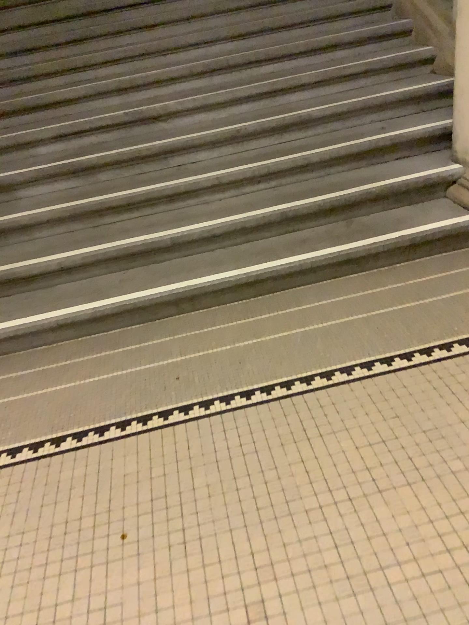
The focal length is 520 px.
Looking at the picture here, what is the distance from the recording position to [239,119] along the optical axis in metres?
3.25

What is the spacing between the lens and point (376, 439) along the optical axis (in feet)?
5.48

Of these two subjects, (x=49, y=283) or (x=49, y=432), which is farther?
(x=49, y=283)

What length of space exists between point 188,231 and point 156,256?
21 cm

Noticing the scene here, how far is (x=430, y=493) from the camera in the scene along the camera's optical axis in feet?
4.80

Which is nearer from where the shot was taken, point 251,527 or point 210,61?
point 251,527

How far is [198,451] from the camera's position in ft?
5.76

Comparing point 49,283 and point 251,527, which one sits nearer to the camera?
point 251,527

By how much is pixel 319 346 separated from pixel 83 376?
1030 mm

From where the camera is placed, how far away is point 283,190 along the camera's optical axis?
289 cm

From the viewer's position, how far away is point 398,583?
1.26m

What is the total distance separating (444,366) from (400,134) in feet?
5.33

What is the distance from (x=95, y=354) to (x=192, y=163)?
1.33 m

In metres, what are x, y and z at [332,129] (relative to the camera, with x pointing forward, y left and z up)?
(3.15, -0.60, 1.07)

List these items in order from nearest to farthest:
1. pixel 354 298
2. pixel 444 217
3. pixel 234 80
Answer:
pixel 354 298 < pixel 444 217 < pixel 234 80

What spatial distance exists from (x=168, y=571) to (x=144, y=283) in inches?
58.4

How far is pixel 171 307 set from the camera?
262cm

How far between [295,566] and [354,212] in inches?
76.2

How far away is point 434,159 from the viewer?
2873 mm

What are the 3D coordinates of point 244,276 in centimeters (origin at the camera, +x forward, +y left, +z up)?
(255, -5, 15)

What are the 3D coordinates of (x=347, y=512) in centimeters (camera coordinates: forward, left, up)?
(146, -32, -58)

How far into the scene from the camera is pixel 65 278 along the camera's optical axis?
2.70 m

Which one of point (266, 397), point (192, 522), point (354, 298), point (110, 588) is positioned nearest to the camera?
point (110, 588)
